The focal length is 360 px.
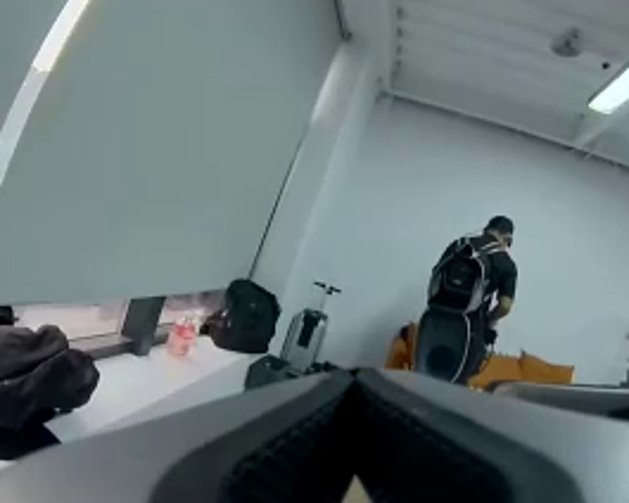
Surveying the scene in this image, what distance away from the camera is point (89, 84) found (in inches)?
29.07

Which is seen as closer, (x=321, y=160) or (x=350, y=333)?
(x=321, y=160)

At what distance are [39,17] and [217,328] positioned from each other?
162.5 centimetres

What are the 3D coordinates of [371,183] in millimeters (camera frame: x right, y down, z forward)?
(521, -616, 3196)

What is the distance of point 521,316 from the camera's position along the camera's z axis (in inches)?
113.37

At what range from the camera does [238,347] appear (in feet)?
6.349

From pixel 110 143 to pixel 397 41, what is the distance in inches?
102.84

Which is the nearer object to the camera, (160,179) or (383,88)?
(160,179)

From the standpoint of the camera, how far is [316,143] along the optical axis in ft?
7.568

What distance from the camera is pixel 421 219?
10.153 feet

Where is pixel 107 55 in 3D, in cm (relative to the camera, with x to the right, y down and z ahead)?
(-52.6, -47.0, 74.8)

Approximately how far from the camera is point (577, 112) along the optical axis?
2.539m

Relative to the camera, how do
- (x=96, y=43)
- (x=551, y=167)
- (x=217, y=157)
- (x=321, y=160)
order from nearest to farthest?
(x=96, y=43) < (x=217, y=157) < (x=321, y=160) < (x=551, y=167)

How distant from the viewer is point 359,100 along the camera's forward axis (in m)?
2.522

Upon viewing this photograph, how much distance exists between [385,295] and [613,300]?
2.152m

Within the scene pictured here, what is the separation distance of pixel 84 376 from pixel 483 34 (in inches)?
115.42

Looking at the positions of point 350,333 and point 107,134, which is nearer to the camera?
point 107,134

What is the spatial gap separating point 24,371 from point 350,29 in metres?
2.591

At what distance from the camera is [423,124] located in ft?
10.309

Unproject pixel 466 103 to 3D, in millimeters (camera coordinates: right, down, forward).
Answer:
(1417, -1365, 2961)

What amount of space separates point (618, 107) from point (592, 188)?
109.4 cm

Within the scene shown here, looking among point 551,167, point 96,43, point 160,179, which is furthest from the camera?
point 551,167

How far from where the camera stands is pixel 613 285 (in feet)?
8.873
